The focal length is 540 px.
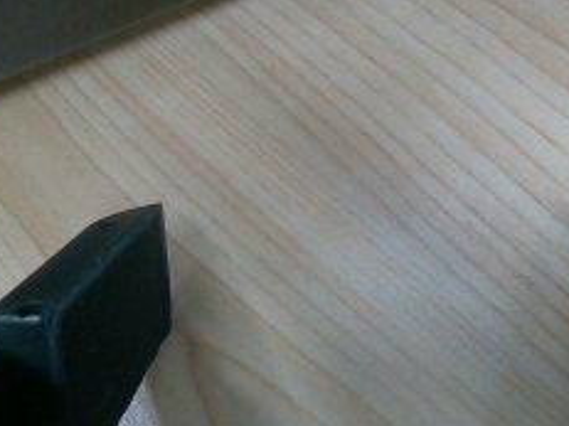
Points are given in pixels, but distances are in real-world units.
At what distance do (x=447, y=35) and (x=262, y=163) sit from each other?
5.9 cm

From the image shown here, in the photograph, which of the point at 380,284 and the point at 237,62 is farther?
the point at 237,62

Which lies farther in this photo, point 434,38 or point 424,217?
point 434,38

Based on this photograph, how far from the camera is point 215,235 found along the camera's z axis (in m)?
0.111

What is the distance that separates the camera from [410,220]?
0.359ft

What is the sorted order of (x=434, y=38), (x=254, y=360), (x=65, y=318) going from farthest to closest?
(x=434, y=38) > (x=254, y=360) > (x=65, y=318)

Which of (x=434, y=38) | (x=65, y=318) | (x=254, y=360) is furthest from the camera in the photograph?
(x=434, y=38)

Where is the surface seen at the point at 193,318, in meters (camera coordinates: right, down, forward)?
(-0.017, 0.020, 0.103)

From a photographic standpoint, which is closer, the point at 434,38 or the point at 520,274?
the point at 520,274

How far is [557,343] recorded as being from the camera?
0.095 meters

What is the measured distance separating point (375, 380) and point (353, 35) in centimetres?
8.5

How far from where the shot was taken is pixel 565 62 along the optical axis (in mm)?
126

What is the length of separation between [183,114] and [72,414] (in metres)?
0.078

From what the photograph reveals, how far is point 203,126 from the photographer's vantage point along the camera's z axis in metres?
0.125

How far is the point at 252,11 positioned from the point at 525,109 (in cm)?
7.3

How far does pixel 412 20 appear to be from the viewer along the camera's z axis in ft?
0.445

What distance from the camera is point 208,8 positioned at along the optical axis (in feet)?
0.467

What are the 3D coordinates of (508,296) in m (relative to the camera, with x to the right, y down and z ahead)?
(0.043, 0.016, 0.100)

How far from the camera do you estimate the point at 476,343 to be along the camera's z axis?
3.80 inches

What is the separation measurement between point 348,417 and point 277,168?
0.053m

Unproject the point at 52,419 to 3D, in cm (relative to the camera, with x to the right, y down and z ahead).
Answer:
(-2.6, 2.4, 6.3)

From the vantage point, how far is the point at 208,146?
0.122 meters
